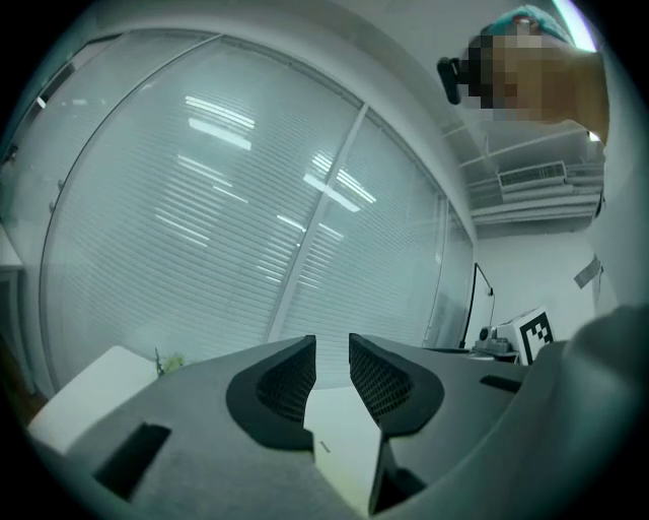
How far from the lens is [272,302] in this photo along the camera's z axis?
0.496m

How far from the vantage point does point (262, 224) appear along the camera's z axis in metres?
0.482

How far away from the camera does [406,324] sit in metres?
0.837

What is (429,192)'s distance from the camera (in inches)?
40.37

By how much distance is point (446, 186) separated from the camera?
1.185 metres

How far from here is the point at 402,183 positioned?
84.9 cm

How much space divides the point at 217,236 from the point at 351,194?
0.560 metres

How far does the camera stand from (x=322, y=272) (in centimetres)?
58.9

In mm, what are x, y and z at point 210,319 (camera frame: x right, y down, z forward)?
(-364, 189, 397)

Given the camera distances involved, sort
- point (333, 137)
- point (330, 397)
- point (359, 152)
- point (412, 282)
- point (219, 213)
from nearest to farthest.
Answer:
point (219, 213), point (330, 397), point (333, 137), point (359, 152), point (412, 282)

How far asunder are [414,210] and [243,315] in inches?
42.52

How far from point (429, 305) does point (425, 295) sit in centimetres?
11.5

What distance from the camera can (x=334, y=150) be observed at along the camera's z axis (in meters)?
0.617

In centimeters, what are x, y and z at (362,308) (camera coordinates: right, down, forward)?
(16.8, 22.5, 67.5)

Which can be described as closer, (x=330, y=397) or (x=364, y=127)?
(x=330, y=397)

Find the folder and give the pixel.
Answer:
[343,447]

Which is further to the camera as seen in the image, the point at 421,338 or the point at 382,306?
the point at 421,338

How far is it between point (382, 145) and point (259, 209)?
2.768ft
